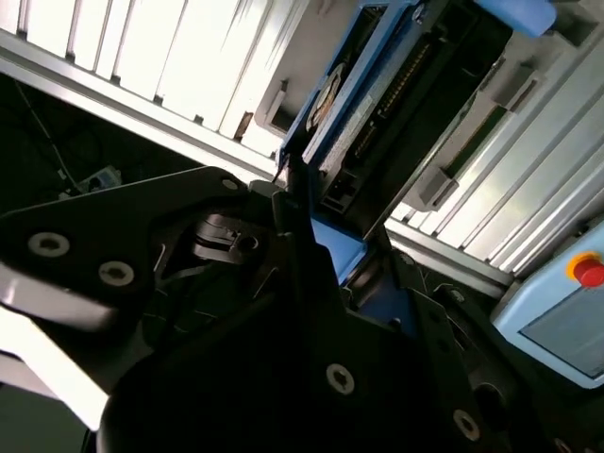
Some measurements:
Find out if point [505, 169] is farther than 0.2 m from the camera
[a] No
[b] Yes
b

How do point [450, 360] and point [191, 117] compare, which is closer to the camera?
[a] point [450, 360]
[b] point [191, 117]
a

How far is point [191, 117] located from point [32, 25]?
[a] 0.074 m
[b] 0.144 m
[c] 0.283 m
b

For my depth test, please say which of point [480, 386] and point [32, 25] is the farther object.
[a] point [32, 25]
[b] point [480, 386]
a

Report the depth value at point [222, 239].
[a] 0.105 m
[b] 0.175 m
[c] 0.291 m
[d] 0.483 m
a

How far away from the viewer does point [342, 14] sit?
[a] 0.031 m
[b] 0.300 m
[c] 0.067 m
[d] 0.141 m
b

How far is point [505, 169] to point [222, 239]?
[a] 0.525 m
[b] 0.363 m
b

